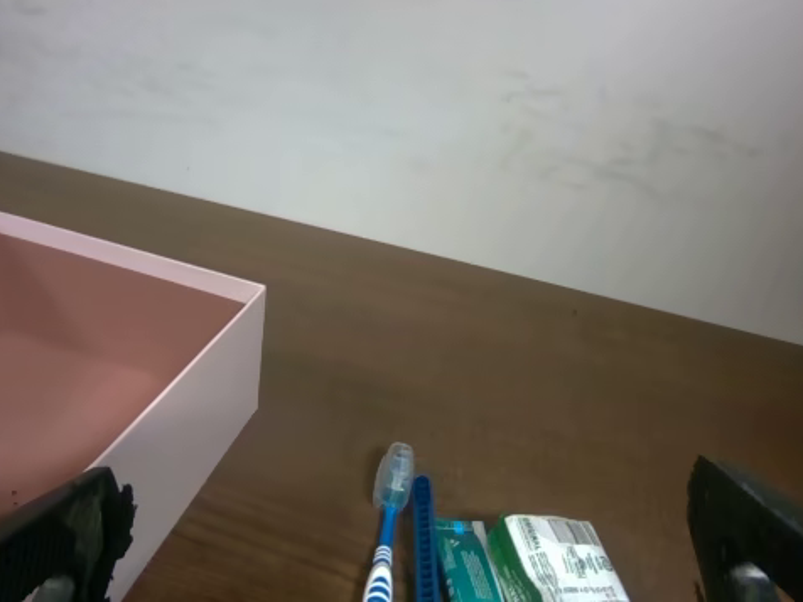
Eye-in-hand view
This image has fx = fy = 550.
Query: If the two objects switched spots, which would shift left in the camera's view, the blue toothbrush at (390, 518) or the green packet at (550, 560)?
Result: The green packet
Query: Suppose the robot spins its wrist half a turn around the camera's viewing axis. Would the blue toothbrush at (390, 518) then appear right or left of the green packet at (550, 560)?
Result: Right
